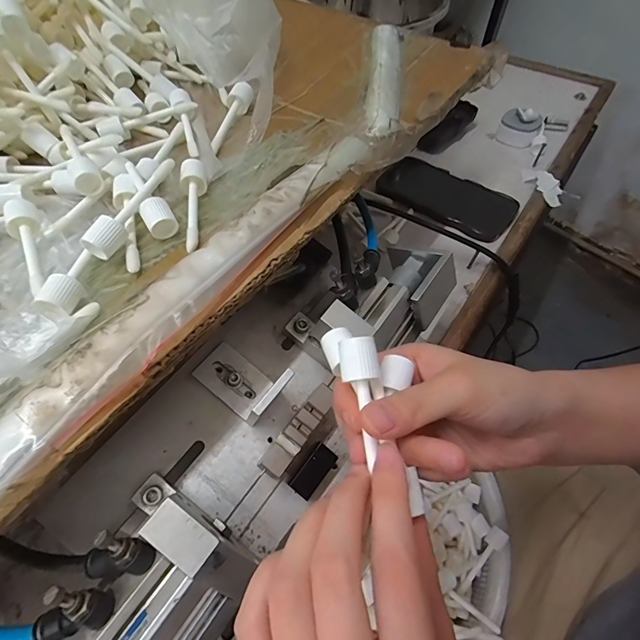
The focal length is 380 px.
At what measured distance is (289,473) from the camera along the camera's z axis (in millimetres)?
280

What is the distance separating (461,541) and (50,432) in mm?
439

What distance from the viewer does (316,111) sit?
0.335 m

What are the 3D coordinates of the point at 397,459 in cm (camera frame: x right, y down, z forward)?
(3.3, 5.9, 16.1)

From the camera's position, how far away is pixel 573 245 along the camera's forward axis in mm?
1361

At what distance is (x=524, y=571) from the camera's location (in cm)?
38.5

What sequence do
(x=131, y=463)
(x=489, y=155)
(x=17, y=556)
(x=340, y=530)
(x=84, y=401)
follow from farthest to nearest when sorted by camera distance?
(x=489, y=155) → (x=131, y=463) → (x=17, y=556) → (x=84, y=401) → (x=340, y=530)

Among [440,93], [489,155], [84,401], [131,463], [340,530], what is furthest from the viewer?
[489,155]

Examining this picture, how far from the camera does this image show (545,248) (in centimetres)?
143.6

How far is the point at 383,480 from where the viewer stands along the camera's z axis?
154 millimetres

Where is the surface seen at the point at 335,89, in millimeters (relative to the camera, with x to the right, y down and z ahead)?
(14, -213, 351)

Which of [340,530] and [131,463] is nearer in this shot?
[340,530]

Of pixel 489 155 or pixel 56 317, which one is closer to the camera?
pixel 56 317

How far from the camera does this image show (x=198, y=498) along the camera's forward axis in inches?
10.26

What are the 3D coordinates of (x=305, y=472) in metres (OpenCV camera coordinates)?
(-0.010, 0.107, 0.266)

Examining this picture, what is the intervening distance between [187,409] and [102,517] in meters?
0.082

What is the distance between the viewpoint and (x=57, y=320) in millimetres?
186

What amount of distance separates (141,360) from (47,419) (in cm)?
4.7

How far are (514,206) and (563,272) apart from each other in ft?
3.797

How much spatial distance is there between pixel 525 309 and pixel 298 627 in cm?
157.0

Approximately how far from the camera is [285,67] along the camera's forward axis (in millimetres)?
373

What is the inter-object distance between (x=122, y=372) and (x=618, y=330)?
156.9cm

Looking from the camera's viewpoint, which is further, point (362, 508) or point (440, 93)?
point (440, 93)
